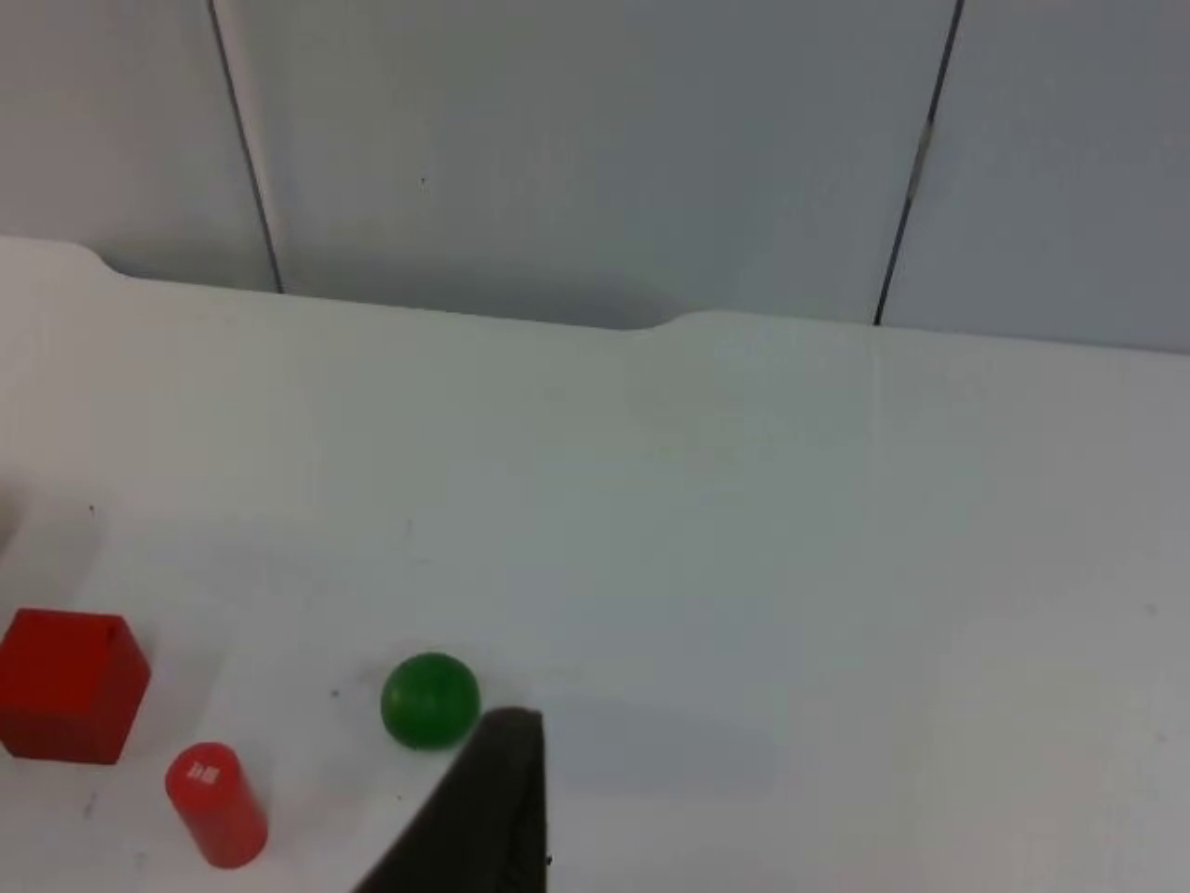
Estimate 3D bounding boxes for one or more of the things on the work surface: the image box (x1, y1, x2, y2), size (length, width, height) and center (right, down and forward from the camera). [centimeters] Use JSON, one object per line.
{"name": "red cylinder", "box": [165, 742, 268, 869], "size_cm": [2.8, 2.7, 6.2], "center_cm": [-15.3, 15.2, 46.7]}

